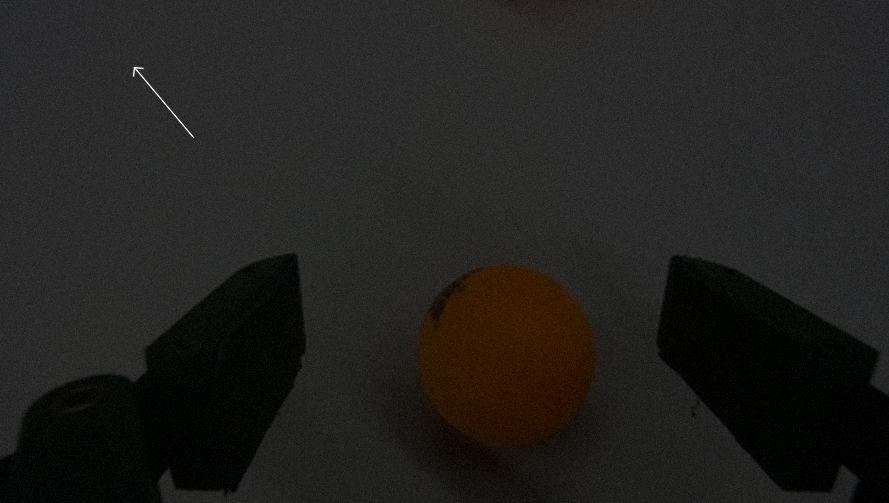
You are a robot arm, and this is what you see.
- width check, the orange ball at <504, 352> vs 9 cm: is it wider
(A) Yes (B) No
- (B)
